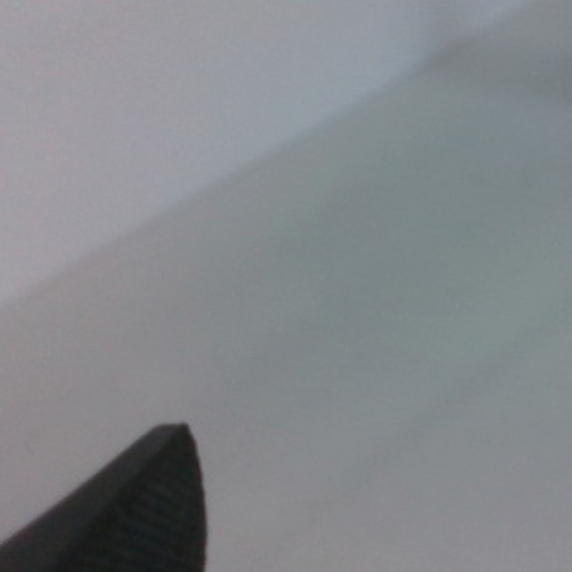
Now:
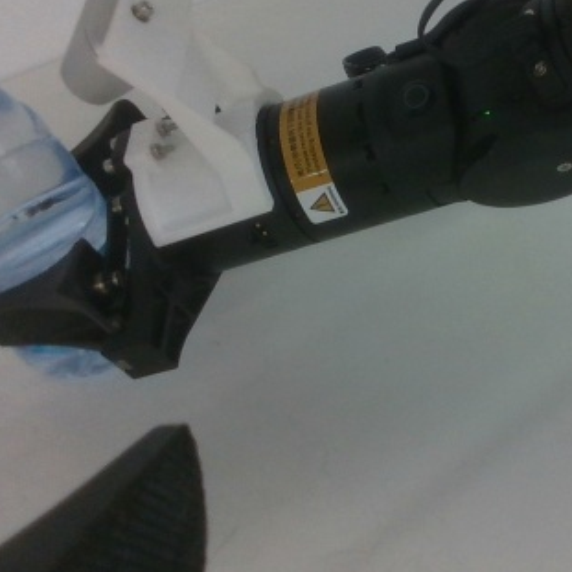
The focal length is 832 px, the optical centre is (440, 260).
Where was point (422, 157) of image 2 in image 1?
moved
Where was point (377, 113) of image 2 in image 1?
moved
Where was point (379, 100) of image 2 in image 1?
moved
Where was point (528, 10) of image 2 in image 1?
moved
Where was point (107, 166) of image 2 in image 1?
moved
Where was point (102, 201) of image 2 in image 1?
moved
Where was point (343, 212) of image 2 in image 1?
moved
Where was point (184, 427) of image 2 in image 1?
on the gripper
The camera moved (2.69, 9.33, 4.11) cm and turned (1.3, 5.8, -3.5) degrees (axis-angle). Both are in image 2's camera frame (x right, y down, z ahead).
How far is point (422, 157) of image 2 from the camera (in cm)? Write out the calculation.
Same point in image 1: it moved, so can't triangulate
Depth by eye ≈ 29.8 cm
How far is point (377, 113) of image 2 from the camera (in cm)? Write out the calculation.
Same point in image 1: it moved, so can't triangulate
Depth by eye ≈ 29.7 cm
